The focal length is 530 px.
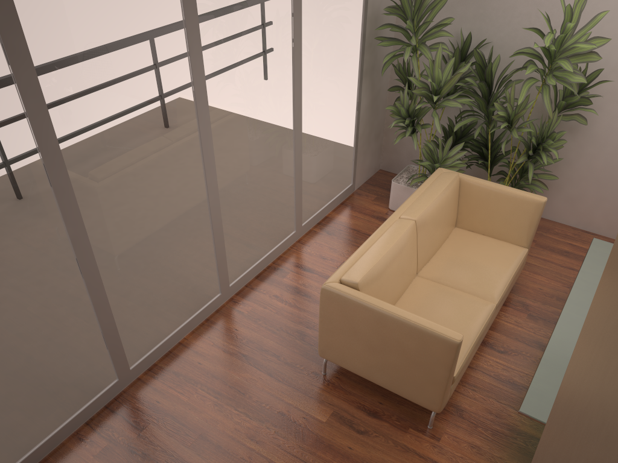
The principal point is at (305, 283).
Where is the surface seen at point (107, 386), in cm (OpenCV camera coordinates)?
(-126, 66, 339)

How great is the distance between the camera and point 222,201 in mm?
3714

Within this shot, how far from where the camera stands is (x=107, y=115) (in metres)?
2.66

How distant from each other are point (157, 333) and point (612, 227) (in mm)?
4084

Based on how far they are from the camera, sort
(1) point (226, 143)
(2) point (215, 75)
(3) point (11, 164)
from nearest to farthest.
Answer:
(3) point (11, 164) → (2) point (215, 75) → (1) point (226, 143)

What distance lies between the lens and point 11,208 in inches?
95.1

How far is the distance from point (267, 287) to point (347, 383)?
1.16 metres

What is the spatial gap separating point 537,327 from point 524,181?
1.36 m

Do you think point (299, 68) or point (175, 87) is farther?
point (299, 68)

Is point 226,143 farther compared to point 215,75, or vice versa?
point 226,143

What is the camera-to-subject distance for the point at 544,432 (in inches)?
9.5

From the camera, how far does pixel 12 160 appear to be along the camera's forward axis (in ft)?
7.67

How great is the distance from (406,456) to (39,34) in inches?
112

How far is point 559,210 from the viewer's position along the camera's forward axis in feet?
16.5

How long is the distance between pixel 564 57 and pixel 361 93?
5.80 ft

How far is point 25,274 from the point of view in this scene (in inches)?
102

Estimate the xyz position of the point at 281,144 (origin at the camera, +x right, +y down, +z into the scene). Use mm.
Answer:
(-180, -1059, 4076)

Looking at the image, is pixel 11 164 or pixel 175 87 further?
pixel 175 87

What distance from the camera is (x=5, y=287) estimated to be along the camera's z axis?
8.31 feet

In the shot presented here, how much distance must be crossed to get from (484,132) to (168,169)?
9.96 feet

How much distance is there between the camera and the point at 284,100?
390 cm

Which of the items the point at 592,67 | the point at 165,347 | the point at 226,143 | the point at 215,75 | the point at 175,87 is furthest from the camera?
the point at 592,67

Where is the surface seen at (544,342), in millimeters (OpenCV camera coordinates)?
(1752, 432, 3896)
